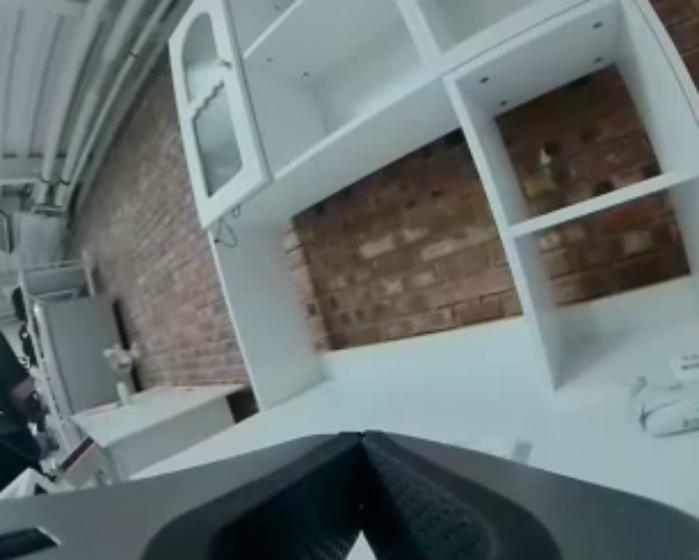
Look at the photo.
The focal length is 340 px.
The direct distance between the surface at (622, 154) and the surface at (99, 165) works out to 304 centimetres.
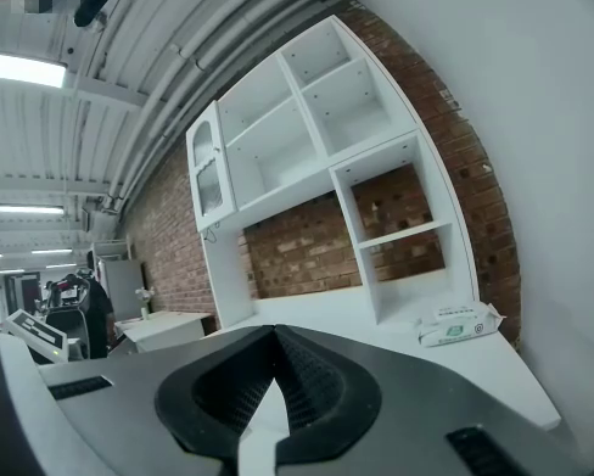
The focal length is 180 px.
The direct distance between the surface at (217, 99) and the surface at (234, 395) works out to 179 centimetres.
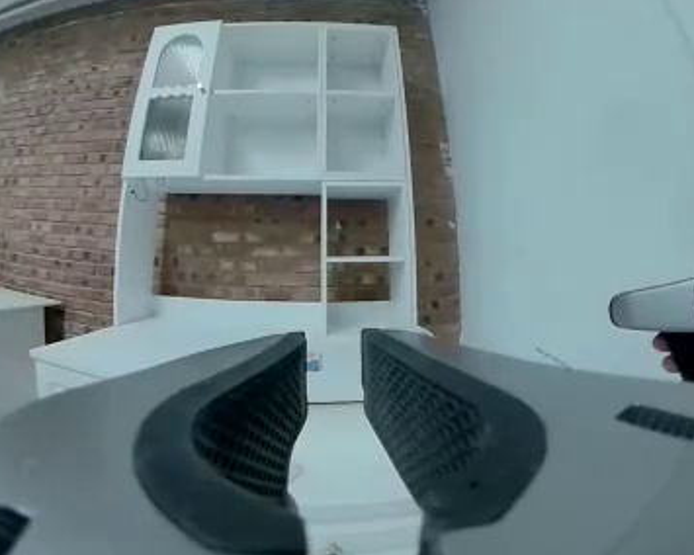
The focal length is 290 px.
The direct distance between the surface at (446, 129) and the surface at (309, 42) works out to 75 centimetres.
